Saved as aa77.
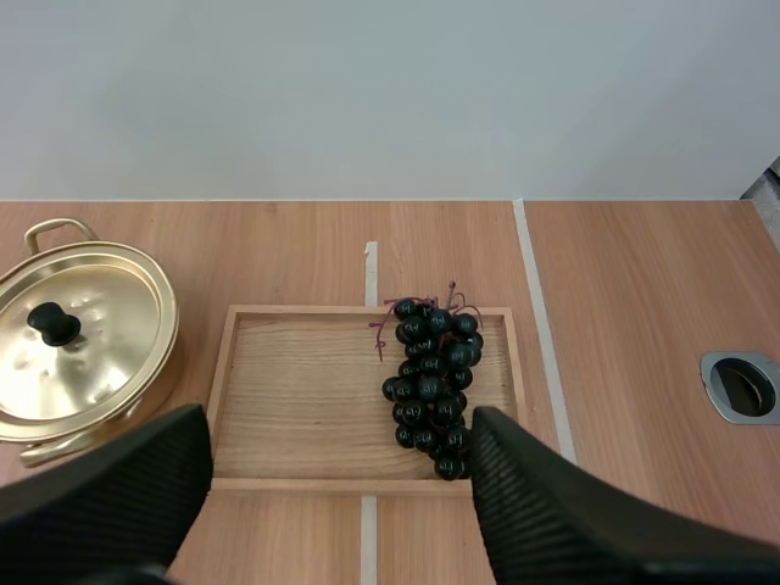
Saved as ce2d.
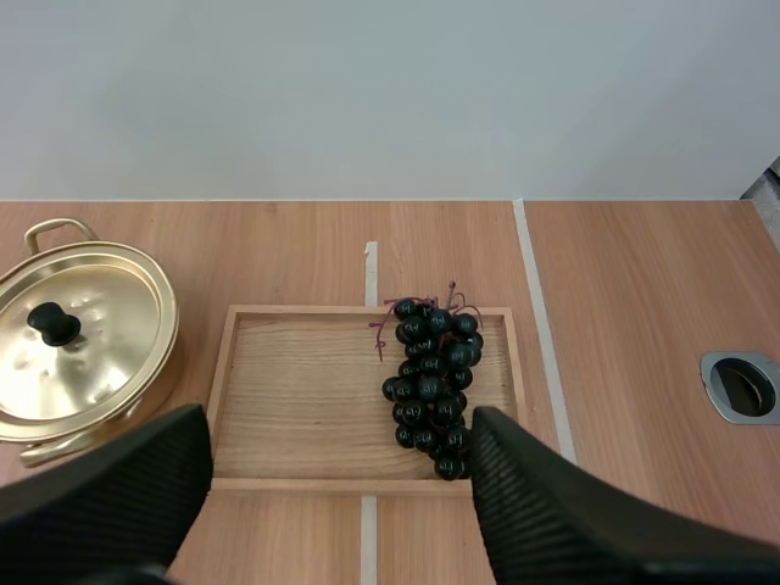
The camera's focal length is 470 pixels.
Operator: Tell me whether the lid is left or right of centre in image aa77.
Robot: left
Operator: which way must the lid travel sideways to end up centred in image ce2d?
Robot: right
